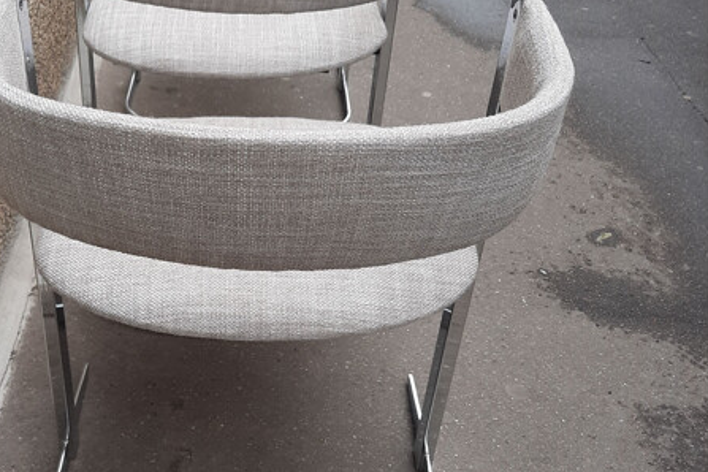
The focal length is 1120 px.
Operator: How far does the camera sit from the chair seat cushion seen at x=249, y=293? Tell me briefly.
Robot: Depth: 1.21 metres.
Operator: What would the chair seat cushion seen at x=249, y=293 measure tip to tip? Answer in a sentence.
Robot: It's 0.45 metres long.
